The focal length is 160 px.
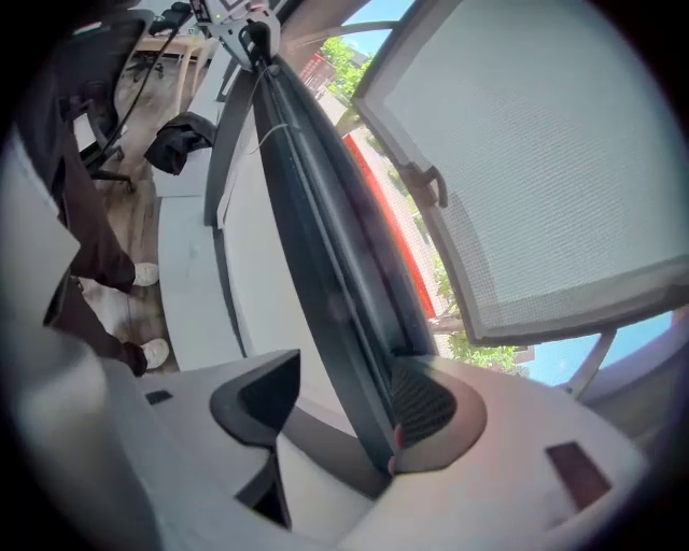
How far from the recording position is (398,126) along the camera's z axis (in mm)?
338

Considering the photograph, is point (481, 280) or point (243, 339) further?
point (243, 339)

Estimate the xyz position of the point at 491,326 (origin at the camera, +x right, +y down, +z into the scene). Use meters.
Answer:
(0.326, 0.125, 0.281)

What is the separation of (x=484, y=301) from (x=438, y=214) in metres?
0.224

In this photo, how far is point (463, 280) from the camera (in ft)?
1.036

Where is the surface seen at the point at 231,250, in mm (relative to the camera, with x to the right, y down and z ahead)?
(-526, -96, 664)

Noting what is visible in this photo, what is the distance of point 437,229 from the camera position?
0.330 meters

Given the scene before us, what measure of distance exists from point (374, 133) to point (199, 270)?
0.952 meters

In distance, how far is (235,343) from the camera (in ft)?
2.191

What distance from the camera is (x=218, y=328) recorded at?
2.108 ft

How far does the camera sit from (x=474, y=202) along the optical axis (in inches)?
10.53

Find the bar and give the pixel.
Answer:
[313, 214]

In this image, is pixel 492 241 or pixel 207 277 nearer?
pixel 492 241

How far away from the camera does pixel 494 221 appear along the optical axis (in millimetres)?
244

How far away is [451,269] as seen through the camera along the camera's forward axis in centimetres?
32.0

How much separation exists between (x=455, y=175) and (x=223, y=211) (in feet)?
3.061

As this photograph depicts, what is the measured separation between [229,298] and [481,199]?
1.022 m

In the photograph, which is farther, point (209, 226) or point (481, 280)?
point (209, 226)
